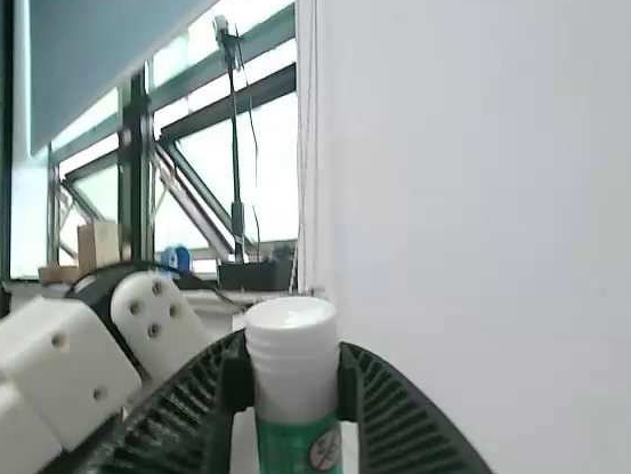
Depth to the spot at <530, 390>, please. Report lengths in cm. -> 50.2
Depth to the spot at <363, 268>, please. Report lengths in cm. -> 67.2
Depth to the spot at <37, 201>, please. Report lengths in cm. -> 205.1
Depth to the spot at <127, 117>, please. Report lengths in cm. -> 156.3
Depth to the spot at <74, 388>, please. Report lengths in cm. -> 15.1
